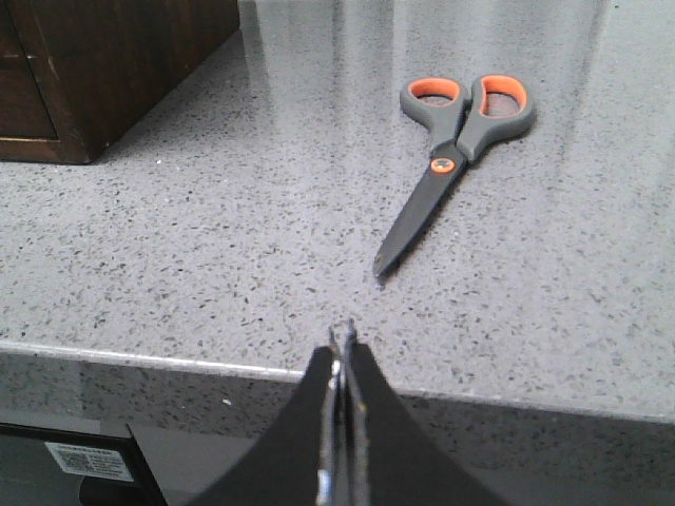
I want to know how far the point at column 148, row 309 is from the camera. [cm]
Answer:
19.5 cm.
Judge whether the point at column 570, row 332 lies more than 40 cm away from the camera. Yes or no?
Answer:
No.
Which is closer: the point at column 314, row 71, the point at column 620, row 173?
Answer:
The point at column 620, row 173.
